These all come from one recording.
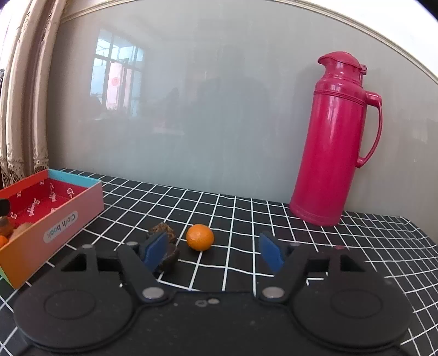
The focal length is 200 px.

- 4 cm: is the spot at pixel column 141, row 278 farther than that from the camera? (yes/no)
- Yes.
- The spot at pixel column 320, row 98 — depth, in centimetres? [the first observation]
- Approx. 36.3 cm.
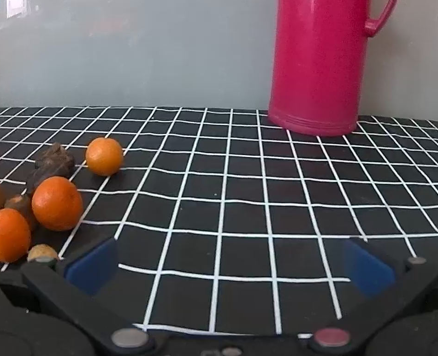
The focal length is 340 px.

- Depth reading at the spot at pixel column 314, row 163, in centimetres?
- Approx. 38.1 cm.
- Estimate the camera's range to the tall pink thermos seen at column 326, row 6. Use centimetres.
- Approx. 38.1 cm.
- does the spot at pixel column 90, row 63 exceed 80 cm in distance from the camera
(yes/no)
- No.
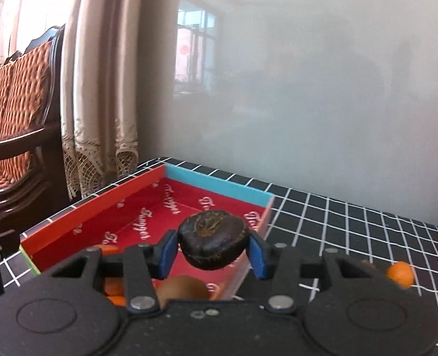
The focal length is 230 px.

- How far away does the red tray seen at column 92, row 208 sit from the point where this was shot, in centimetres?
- Approx. 23.7 cm.
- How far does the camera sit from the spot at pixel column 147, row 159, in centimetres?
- Approx. 64.2 cm.
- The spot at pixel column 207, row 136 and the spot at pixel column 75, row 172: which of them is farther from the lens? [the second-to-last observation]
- The spot at pixel column 207, row 136.
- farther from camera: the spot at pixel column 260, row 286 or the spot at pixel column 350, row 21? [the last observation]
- The spot at pixel column 350, row 21.
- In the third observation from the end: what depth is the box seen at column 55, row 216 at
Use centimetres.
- Approx. 21.3 cm.
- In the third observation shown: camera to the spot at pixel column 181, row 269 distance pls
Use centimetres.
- Approx. 23.9 cm.
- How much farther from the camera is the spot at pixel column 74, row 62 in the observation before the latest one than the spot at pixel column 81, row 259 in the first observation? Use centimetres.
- 46.2 cm.
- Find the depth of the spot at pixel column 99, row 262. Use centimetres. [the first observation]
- Approx. 7.6 cm.
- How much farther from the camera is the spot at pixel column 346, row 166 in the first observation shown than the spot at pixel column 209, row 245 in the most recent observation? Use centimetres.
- 25.5 cm.
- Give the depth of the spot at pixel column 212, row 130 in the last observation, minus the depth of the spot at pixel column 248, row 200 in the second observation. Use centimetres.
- 22.1 cm.
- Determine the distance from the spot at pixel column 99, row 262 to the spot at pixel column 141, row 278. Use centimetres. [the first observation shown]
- Approx. 2.9 cm.
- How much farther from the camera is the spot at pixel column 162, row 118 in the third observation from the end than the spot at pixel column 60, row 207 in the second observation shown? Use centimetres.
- 24.8 cm.
